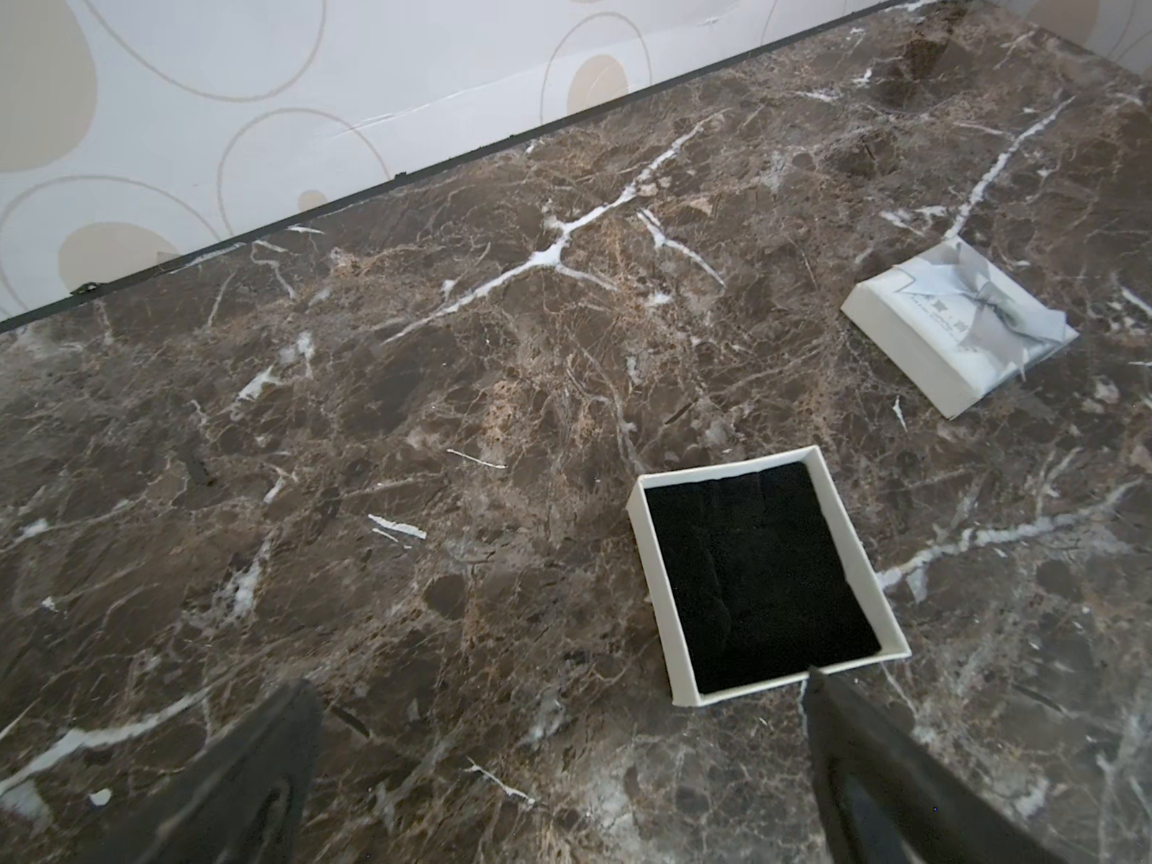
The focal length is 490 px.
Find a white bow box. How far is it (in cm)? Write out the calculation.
Pixel: (943, 310)
Endpoints: (903, 372), (1004, 273)
Span in pixels = sqrt((1004 - 903)^2 + (372 - 273)^2) = 141 px
True span ≈ 7.4 cm
Distance = focal length * true span / span in pixels = 490 * 7.4 / 141 = 25.7 cm
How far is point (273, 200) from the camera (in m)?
0.31
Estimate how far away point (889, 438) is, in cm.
22.8
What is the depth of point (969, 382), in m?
0.22
